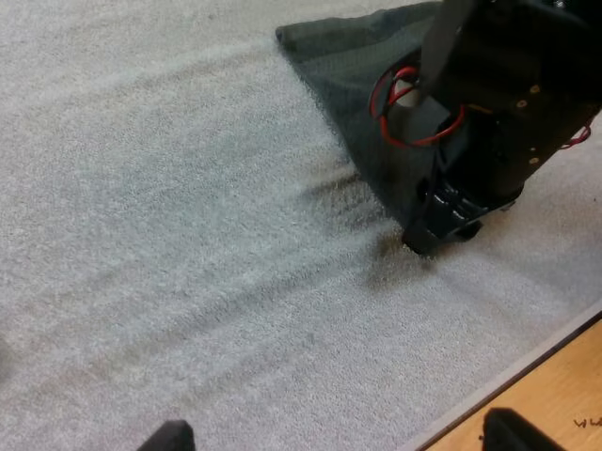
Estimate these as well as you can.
Along the camera's viewing axis, the point at [5, 250] is 36 cm out.
The photo places the point at [264, 207] at a depth of 43 cm.
In this image, the point at [121, 55] is behind the point at [434, 217] by roughly 9 cm.
The point at [112, 293] and the point at [61, 435] sit about 9 cm from each other.
Between the point at [61, 435] and the point at [321, 341], the one that comes first in depth is the point at [61, 435].
The real-world distance between the point at [121, 55] and the point at [5, 250] is approximately 21 cm.
